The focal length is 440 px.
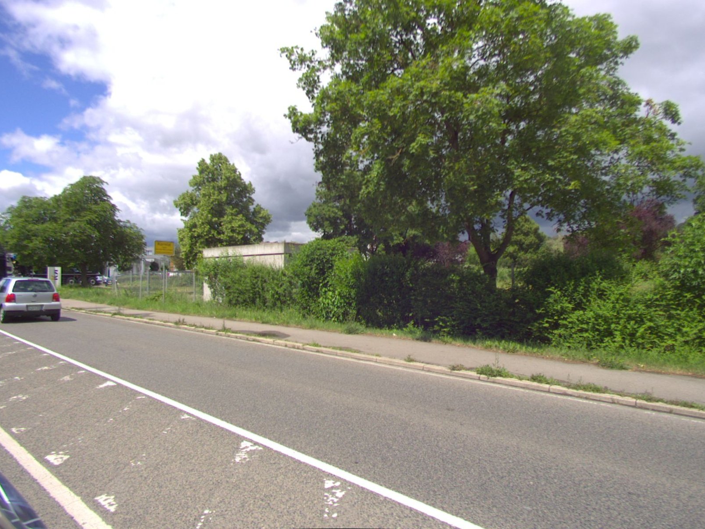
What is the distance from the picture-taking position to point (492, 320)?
1028 centimetres

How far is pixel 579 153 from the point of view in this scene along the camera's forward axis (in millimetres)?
8432

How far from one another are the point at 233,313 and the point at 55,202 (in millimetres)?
35129

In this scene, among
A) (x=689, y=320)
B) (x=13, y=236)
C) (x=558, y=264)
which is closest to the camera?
(x=689, y=320)

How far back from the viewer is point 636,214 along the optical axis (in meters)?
10.0

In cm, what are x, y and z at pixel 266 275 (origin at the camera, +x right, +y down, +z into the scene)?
(-327, 39, 1657)

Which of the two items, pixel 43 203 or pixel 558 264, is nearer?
pixel 558 264

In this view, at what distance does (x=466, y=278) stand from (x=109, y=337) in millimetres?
8976

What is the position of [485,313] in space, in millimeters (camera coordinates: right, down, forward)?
(3162, 1132, 10521)

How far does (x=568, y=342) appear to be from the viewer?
9432 mm

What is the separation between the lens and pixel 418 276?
11.9m

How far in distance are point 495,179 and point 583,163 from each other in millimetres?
1652

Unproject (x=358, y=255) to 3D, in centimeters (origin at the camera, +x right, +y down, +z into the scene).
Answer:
(20, -27, 1404)

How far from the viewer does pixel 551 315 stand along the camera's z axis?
9.68 metres

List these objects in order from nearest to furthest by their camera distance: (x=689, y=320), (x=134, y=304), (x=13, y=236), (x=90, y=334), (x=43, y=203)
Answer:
(x=689, y=320)
(x=90, y=334)
(x=134, y=304)
(x=13, y=236)
(x=43, y=203)

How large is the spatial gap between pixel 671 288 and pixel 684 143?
294 cm

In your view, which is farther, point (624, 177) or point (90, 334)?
point (90, 334)

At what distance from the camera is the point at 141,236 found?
1735 inches

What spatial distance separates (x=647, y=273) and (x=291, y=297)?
10.6m

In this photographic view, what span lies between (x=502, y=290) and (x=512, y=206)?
1.91 metres

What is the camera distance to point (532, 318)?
9885 mm

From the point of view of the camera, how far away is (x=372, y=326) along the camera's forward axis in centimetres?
1311

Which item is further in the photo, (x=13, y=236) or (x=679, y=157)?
(x=13, y=236)
